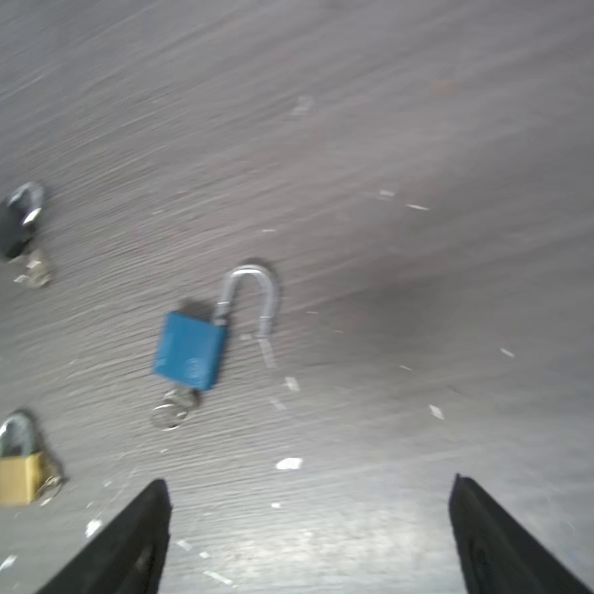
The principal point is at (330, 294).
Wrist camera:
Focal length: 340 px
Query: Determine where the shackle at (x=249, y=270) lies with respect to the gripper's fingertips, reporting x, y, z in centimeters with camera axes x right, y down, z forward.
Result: (-3.7, -6.9, 10.3)
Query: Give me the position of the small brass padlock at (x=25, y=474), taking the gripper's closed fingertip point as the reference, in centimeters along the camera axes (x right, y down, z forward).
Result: (-18.3, 5.2, 12.1)
